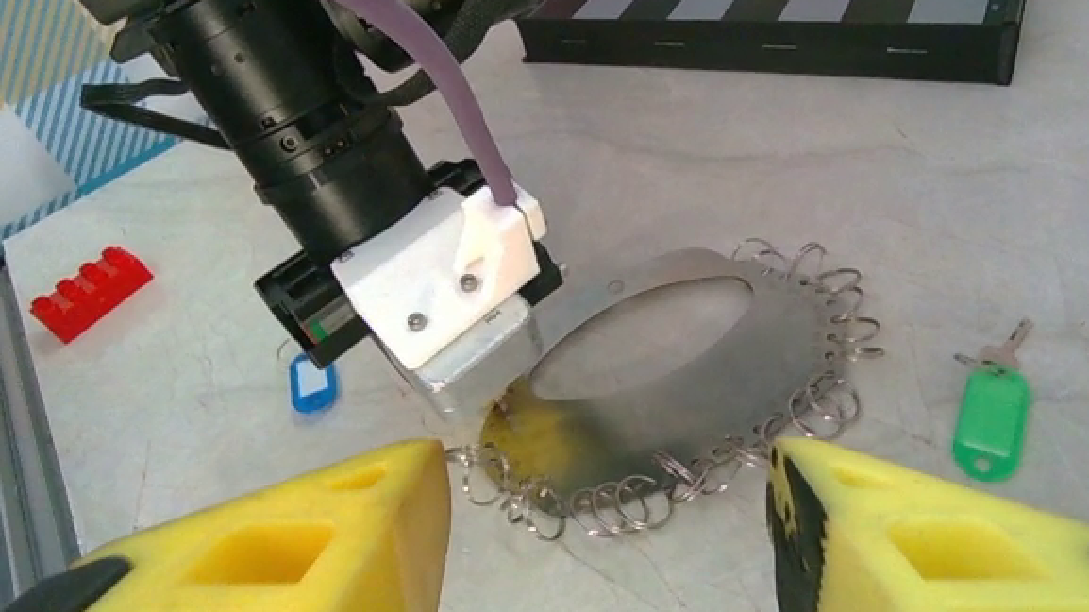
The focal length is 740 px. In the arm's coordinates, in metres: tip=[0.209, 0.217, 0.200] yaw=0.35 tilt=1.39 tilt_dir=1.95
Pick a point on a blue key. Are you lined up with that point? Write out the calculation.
Blue key: pixel (310, 384)
Where the gripper would land if lowered straight down: below the picture
Gap right in the picture ~ -0.192 m
Gap up in the picture ~ 0.194 m
Picture right, in the arm's axes = (cos(yaw), sin(yaw)) = (cos(0.35), sin(0.35)) = (0.939, 0.343)
Picture up, in the arm's axes = (-sin(yaw), cos(yaw)) = (-0.343, 0.939)
Move = gap right * picture right + gap up * picture up = -0.192 * (0.939, 0.343) + 0.194 * (-0.343, 0.939) = (-0.247, 0.116) m
Target = tip + move = (0.209, 0.217) + (-0.247, 0.116) = (-0.038, 0.333) m
Length of the move = sqrt((-0.247)**2 + 0.116**2) = 0.273 m
Lined up (within 0.02 m)? 0.273 >= 0.02, so no
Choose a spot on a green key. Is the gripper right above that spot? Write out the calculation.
Green key: pixel (989, 412)
Where the gripper would land if lowered straight down: below the picture
Gap right in the picture ~ 0.111 m
Gap up in the picture ~ 0.121 m
Picture right, in the arm's axes = (cos(yaw), sin(yaw)) = (cos(0.35), sin(0.35)) = (0.939, 0.343)
Picture up, in the arm's axes = (-sin(yaw), cos(yaw)) = (-0.343, 0.939)
Move = gap right * picture right + gap up * picture up = 0.111 * (0.939, 0.343) + 0.121 * (-0.343, 0.939) = (0.063, 0.152) m
Target = tip + move = (0.209, 0.217) + (0.063, 0.152) = (0.272, 0.369) m
Length of the move = sqrt(0.063**2 + 0.152**2) = 0.165 m
Lined up (within 0.02 m)? 0.165 >= 0.02, so no
